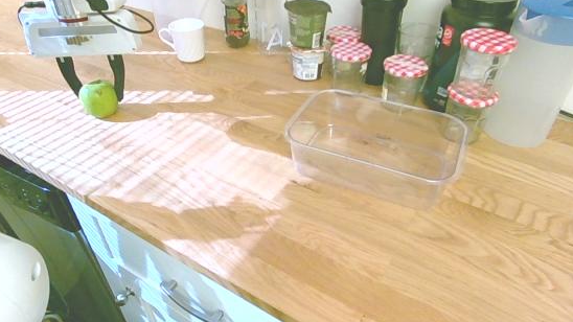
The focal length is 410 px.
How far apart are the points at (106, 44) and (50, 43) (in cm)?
10.0
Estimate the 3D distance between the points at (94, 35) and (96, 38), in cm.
0.6
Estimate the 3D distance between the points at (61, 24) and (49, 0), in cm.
5.1
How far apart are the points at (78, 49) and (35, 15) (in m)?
0.087
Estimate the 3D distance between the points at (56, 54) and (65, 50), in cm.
2.0
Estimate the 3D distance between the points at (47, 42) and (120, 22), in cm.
14.7
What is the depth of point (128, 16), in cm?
73.1
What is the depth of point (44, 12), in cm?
72.5
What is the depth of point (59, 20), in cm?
71.2
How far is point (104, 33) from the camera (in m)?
0.732
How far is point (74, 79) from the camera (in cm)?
79.2
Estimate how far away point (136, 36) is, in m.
0.750
